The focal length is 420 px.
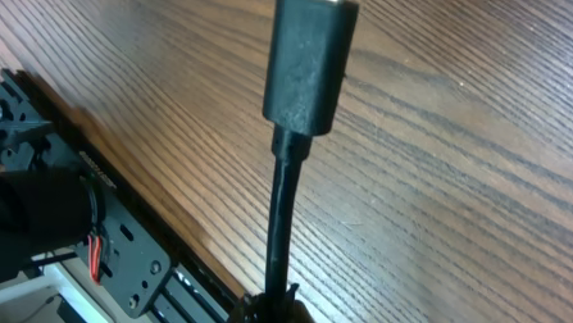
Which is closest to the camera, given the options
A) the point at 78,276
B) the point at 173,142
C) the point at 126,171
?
the point at 173,142

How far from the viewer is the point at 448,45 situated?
22.8 cm

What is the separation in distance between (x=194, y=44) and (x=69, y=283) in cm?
161.3

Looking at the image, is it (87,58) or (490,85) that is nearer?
(490,85)

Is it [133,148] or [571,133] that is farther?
[133,148]

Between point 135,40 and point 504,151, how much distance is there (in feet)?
0.891

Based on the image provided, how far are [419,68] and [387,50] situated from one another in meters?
0.021

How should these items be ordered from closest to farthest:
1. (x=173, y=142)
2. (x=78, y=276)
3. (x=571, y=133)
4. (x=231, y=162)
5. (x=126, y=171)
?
1. (x=571, y=133)
2. (x=231, y=162)
3. (x=173, y=142)
4. (x=126, y=171)
5. (x=78, y=276)

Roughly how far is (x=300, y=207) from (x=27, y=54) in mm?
303

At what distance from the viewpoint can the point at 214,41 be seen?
11.54 inches

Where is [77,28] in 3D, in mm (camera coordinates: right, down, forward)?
(-178, -113, 352)

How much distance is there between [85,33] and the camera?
34.9 centimetres

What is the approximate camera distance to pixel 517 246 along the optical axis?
0.221 m

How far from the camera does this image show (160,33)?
31.3cm

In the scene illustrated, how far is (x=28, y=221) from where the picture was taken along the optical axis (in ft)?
0.863

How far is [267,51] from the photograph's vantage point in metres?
0.276

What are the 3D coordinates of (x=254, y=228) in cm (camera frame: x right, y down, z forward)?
(-2.3, 4.7, 29.1)

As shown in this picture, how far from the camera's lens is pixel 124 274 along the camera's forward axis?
312 mm

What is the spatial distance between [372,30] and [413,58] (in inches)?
1.17

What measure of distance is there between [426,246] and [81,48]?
1.032 feet

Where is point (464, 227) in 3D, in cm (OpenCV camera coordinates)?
(9.9, 3.7, 23.2)

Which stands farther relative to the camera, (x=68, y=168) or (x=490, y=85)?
(x=68, y=168)

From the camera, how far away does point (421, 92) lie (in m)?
0.236
